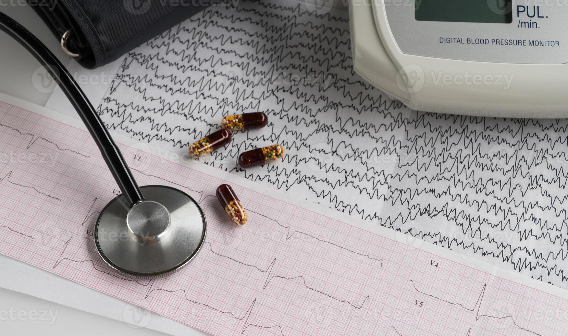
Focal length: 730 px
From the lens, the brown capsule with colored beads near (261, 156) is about 12.2 inches away.
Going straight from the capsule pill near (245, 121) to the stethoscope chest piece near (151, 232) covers 2.7 inches.
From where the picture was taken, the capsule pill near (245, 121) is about 12.5 inches away.
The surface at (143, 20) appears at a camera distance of 12.3 inches.
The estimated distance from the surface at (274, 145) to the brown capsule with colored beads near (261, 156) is 0.3 inches.
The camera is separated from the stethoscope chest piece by 11.0 inches.
